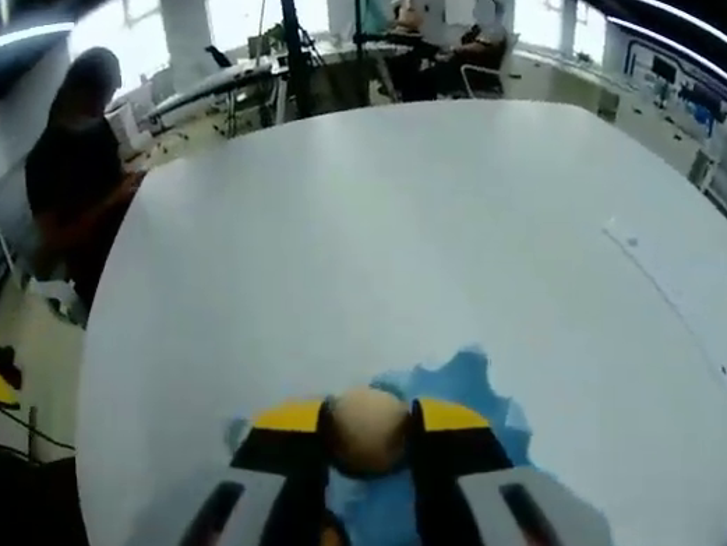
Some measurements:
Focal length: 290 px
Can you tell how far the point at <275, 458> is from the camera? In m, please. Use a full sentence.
The camera's distance to the point at <275, 458> comes out to 0.064 m.

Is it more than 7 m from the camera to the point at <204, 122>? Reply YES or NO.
NO

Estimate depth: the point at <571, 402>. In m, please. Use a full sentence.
The point at <571, 402> is at a depth of 0.144 m.

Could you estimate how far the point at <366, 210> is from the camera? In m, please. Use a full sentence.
Along the camera's viewing axis, the point at <366, 210> is 0.287 m out.

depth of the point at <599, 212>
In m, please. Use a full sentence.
The camera's distance to the point at <599, 212> comes out to 0.273 m.

